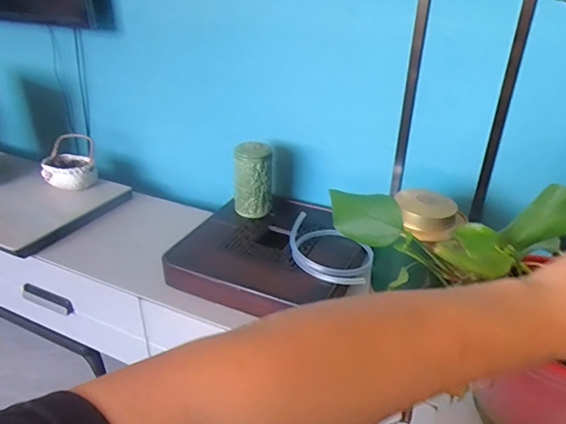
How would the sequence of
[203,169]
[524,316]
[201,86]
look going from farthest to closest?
[203,169]
[201,86]
[524,316]

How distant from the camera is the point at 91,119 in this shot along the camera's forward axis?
1389 millimetres

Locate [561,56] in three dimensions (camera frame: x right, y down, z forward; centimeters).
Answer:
(47.8, -26.7, 76.0)

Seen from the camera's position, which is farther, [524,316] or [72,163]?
[72,163]

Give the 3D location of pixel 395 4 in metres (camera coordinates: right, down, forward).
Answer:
(0.364, -0.672, 1.438)

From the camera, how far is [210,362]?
0.231 m

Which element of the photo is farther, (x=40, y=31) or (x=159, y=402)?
(x=40, y=31)

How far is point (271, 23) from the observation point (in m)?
1.430

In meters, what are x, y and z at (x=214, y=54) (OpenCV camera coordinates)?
(-0.215, -0.497, 1.405)

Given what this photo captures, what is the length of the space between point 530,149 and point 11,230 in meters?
1.275

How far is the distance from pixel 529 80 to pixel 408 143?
10.03 inches

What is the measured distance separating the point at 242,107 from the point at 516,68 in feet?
3.290

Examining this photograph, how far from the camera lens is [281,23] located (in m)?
1.447

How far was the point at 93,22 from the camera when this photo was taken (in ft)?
3.700

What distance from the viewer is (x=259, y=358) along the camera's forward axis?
0.774ft

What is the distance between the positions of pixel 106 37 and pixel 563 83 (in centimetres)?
108.4

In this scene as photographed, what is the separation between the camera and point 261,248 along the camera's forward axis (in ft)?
3.065

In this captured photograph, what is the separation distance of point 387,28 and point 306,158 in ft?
2.151

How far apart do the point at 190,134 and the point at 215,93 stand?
16.7 centimetres

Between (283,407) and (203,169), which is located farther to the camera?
(203,169)

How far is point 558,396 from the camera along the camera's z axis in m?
0.374

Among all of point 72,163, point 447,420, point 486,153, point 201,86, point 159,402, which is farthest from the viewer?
point 201,86

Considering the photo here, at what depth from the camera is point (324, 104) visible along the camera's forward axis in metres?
1.721
